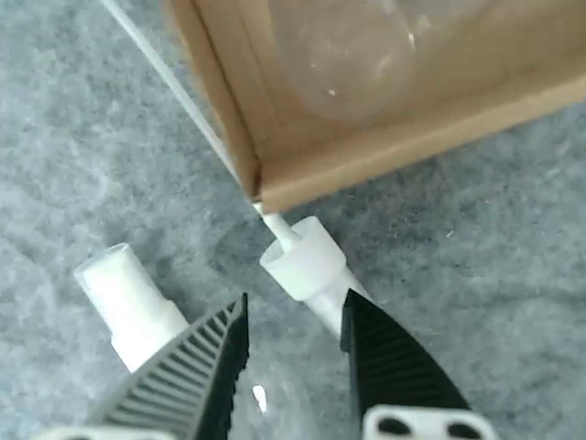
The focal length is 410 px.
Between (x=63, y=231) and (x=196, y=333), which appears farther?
(x=63, y=231)

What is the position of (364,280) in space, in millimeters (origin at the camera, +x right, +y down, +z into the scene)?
(26, 20, 146)

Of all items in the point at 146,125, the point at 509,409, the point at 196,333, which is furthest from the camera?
the point at 509,409

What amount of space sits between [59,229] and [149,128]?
4.6 cm

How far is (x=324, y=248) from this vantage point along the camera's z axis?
12.6cm

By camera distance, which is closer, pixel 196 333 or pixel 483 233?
pixel 196 333

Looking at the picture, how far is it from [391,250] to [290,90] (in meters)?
0.063

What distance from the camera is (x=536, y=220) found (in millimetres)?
142

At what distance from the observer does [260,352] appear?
154 millimetres

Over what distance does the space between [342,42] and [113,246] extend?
0.098m

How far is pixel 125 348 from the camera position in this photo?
0.429ft

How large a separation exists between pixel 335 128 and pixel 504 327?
96mm

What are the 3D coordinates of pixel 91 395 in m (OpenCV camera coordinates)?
(-0.075, 0.065, 0.156)

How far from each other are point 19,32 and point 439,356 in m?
0.174

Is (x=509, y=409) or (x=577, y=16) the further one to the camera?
(x=509, y=409)

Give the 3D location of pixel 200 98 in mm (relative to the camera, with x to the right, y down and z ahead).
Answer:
(-28, -38, 127)

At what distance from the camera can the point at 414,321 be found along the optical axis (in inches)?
5.94

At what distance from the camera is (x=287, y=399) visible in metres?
0.160

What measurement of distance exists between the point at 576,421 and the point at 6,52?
24.2 centimetres

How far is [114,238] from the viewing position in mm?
138

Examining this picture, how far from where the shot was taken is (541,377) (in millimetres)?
159

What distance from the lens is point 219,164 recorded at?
5.20 inches

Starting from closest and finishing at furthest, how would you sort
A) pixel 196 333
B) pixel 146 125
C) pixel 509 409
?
pixel 196 333 < pixel 146 125 < pixel 509 409
